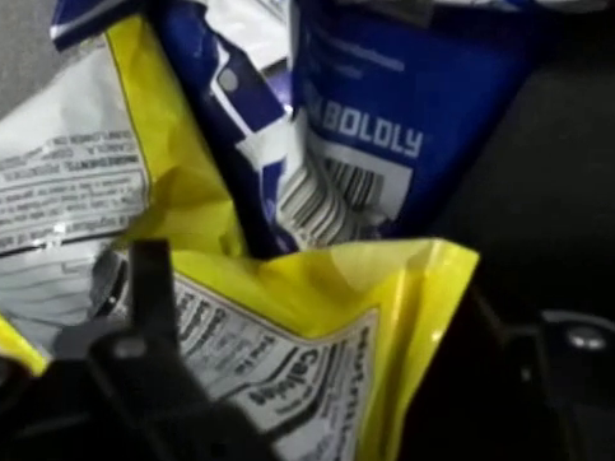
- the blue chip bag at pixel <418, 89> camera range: 19 centimeters.
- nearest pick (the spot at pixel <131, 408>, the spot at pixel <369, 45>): The spot at pixel <131, 408>.
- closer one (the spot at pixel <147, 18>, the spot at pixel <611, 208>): The spot at pixel <147, 18>.
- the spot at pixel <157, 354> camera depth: 12 centimeters.
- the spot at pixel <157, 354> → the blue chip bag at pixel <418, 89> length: 10 centimeters.
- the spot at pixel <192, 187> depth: 17 centimeters.
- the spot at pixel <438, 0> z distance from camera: 18 centimeters.
